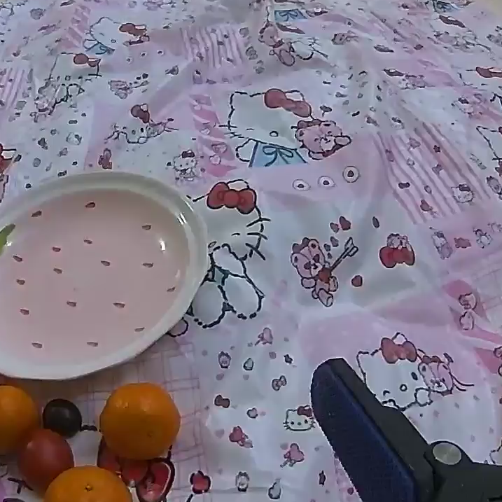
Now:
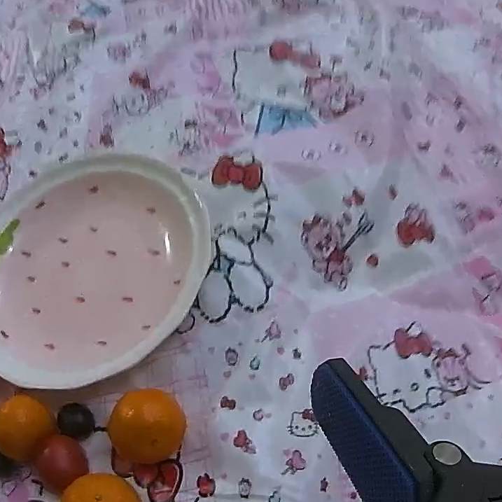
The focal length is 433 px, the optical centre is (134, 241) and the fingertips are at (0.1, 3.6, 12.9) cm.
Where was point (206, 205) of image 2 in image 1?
[204, 220]
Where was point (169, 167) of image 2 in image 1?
[167, 187]
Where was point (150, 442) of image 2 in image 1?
[146, 434]
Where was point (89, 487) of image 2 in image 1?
[77, 478]
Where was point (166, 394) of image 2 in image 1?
[161, 390]
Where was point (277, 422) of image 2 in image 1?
[272, 419]
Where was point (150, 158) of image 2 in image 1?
[149, 179]
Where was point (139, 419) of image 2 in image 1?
[135, 409]
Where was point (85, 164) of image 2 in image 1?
[84, 180]
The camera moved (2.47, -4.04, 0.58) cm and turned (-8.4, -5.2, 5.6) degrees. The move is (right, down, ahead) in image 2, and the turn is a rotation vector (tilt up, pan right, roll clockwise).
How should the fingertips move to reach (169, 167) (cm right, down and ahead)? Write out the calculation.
Match in image 1: (167, 187)
Lens distortion: small
With the camera's turn undone = (167, 187) rotated by (8.4, 5.2, -5.6) degrees = (200, 115)
Parallax in y = 115 − 167 = -52 px
Pixels from centre = 115 − 241 = -126 px
Depth = (focal length × move down − pixels from centre × move ahead) ÷ parallax = (433 × (-4.04) − (-126) × 0.58) ÷ (-52) = (-1749.32 − (-73.08)) ÷ (-52) = -1676.24 ÷ (-52) = 32.2 cm
Right of the camera = (x − centre x) × depth ÷ focal length = (169 − 134) × 32.2 ÷ 433 = 2.6 cm
Down from the camera = (y − centre y) × depth ÷ focal length = (167 − 241) × 32.2 ÷ 433 = -5.5 cm
Offset = (right, down, depth) − fingertips = (2.6, -5.5, 32.2) − (0.1, 3.6, 12.9) = (2.5, -9.1, 19.3) cm
Would the fingertips close on that exact spot? no
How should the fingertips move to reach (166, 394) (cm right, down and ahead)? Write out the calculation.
Match in image 1: (161, 390)
Lens distortion: small
With the camera's turn undone = (161, 390) rotated by (8.4, 5.2, -5.6) degrees = (210, 318)
Parallax in y = 318 − 394 = -76 px
Pixels from centre = 318 − 241 = 77 px
Depth = (focal length × move down − pixels from centre × move ahead) ÷ parallax = (433 × (-4.04) − 77 × 0.58) ÷ (-76) = (-1749.32 − 44.66) ÷ (-76) = -1793.98 ÷ (-76) = 23.6 cm
Right of the camera ≈ 1.9 cm
Down from the camera ≈ 8.8 cm
Offset = (right, down, depth) − fingertips = (1.9, 8.8, 23.6) − (0.1, 3.6, 12.9) = (1.8, 5.2, 10.7) cm
Would the fingertips close on that exact spot? no
